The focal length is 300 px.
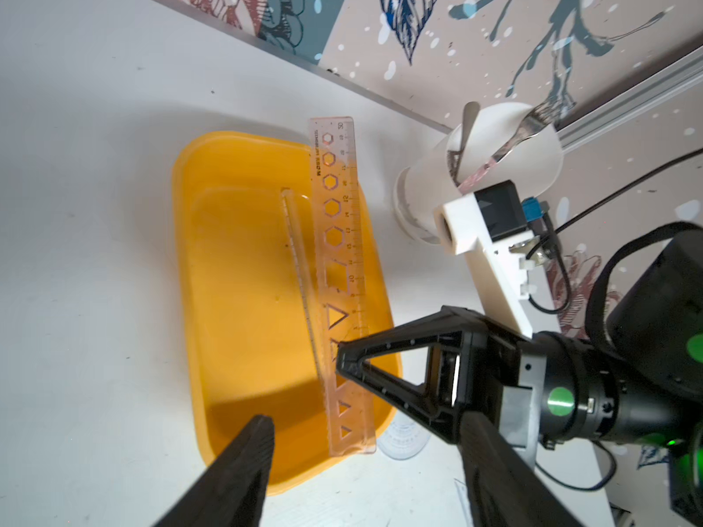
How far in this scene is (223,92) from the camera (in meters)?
0.323

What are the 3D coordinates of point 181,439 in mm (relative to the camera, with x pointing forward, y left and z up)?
(228, 124, -121)

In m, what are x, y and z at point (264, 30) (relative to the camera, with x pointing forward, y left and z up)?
(0.388, 0.111, 0.286)

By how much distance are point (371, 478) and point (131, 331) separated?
246 mm

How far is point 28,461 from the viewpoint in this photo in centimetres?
18.9

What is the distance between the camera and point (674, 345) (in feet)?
0.398

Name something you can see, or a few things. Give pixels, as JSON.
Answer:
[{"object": "clear straight ruler", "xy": [299, 273]}, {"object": "pink stencil ruler", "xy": [340, 255]}]

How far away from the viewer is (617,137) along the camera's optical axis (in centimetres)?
58.6

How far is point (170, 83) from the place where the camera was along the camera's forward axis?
0.294m

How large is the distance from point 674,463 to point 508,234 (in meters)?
0.134

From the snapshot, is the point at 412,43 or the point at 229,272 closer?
the point at 229,272

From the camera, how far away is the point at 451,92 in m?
0.535

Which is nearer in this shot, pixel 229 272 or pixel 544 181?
pixel 229 272

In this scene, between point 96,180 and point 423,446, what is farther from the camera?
point 423,446

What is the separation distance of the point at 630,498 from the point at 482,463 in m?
0.808

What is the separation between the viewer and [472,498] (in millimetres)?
85

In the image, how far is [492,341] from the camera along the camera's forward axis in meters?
0.157

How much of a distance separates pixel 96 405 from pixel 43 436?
0.026 metres
